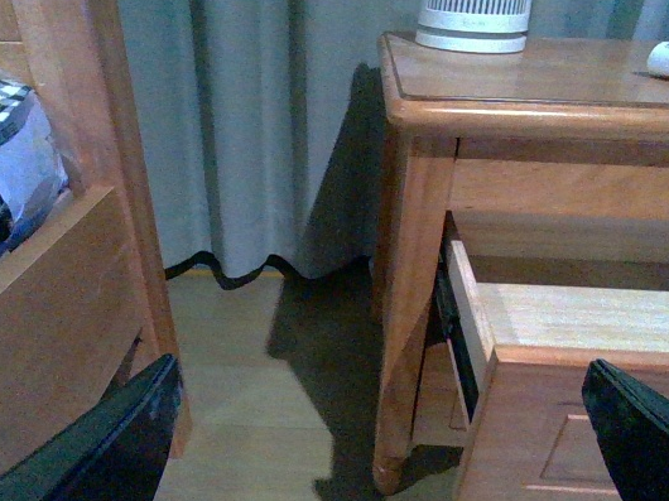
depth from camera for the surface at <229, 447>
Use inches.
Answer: It's about 26.6 in away.
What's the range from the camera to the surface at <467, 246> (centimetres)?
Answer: I'd say 47.1 cm.
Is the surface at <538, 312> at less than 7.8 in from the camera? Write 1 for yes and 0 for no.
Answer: 0
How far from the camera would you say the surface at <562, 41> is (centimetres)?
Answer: About 72.1 cm from the camera.
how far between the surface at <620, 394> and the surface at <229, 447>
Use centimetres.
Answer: It's about 66.5 cm.
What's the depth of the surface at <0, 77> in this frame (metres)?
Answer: It's 0.411 m away.
